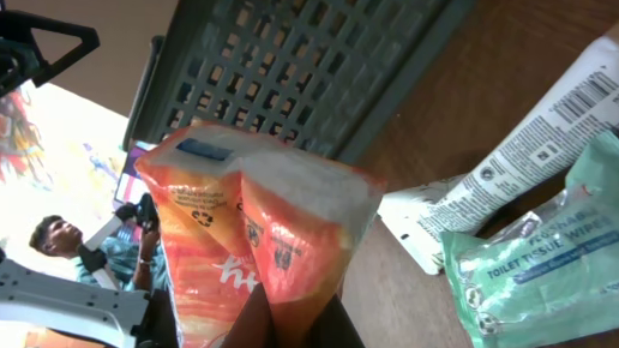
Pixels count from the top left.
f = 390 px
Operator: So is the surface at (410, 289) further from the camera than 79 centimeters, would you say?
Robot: Nope
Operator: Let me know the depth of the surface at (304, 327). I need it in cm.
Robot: Approximately 7.6 centimeters.
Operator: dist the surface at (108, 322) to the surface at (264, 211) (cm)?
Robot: roughly 48.3 centimeters
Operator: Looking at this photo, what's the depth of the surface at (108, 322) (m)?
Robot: 0.464 meters or so.
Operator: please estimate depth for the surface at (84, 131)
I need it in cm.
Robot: Around 237.4 centimeters.
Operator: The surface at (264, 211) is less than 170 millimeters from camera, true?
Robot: Yep
